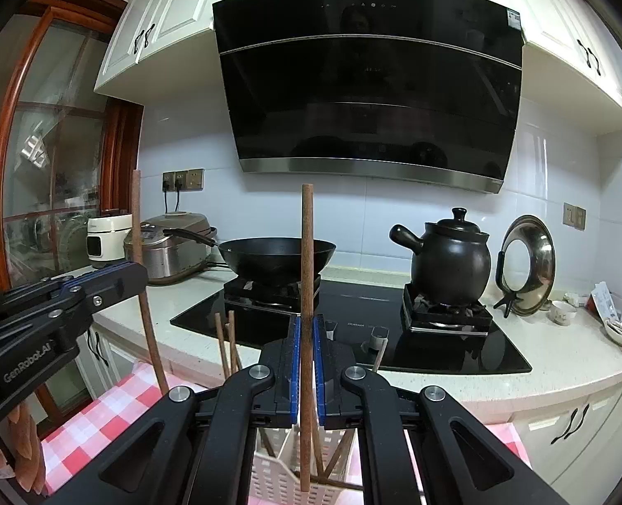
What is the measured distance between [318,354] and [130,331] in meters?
0.558

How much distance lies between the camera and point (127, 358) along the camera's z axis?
20.45 inches

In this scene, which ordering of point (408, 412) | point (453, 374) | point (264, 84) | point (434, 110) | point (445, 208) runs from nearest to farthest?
point (408, 412) → point (453, 374) → point (434, 110) → point (264, 84) → point (445, 208)

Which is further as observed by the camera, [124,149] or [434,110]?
[124,149]

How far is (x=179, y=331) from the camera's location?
1.565 feet

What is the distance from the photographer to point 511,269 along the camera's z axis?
0.617 metres

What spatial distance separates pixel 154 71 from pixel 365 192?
0.987m

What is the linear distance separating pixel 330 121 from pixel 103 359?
105.1 cm

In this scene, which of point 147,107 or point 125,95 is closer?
point 125,95

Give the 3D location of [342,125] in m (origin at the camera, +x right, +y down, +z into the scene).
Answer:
(0.094, -0.374, 0.679)

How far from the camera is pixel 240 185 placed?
96.7cm

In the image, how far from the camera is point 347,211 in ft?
2.923

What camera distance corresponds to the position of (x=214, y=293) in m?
0.681

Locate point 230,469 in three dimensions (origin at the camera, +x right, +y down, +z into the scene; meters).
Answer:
(-0.018, 0.049, 0.039)

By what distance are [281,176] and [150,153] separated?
76.0 cm

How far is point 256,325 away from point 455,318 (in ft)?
1.486

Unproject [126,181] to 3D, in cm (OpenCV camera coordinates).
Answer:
(-97.5, -38.9, 105.9)

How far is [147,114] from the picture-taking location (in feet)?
3.351

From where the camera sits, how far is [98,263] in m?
0.783

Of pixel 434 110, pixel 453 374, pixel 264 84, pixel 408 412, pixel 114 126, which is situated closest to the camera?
pixel 408 412

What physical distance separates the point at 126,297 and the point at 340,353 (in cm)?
11.7

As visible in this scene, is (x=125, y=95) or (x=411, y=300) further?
(x=125, y=95)

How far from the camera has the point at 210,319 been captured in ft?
1.758
